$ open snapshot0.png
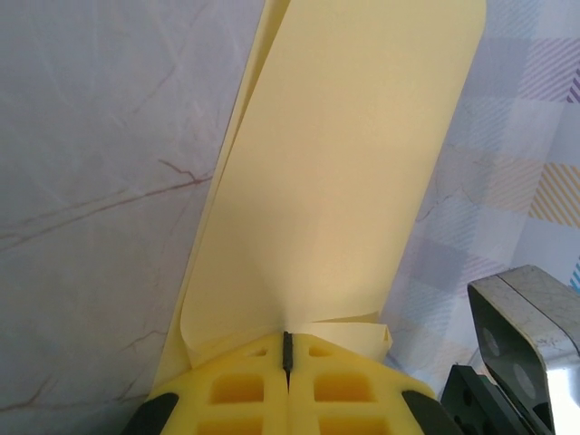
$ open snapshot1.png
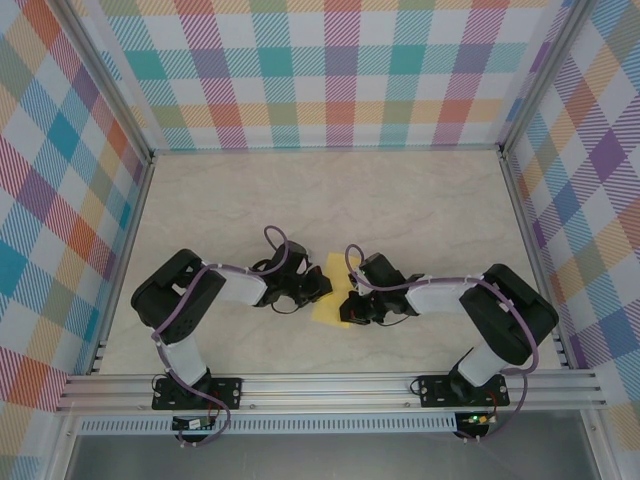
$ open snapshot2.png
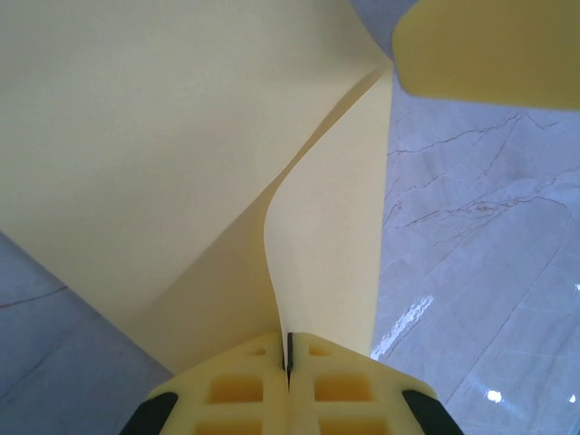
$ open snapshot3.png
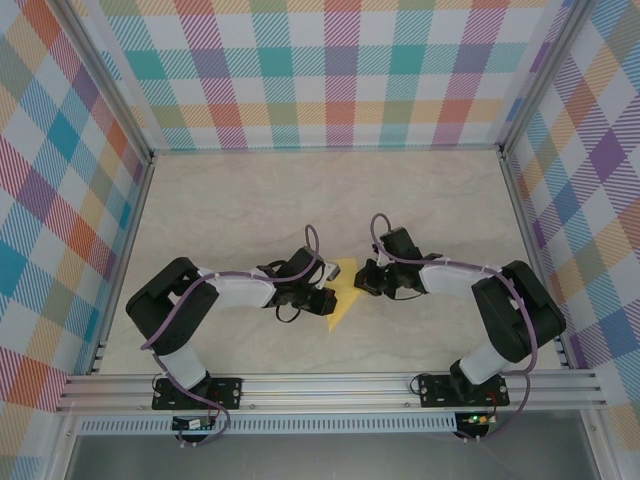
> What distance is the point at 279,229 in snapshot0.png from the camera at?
3.1 inches
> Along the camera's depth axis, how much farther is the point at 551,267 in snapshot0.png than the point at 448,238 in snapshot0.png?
13.0 inches
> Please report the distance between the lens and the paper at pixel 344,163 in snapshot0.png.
3.5 inches
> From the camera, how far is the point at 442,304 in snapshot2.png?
5.0 inches
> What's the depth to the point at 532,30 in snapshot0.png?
8.2 inches
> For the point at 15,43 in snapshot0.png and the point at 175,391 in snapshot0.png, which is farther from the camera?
The point at 175,391 in snapshot0.png
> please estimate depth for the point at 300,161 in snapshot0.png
3.0 inches
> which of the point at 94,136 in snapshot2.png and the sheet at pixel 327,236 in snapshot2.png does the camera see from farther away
The sheet at pixel 327,236 in snapshot2.png
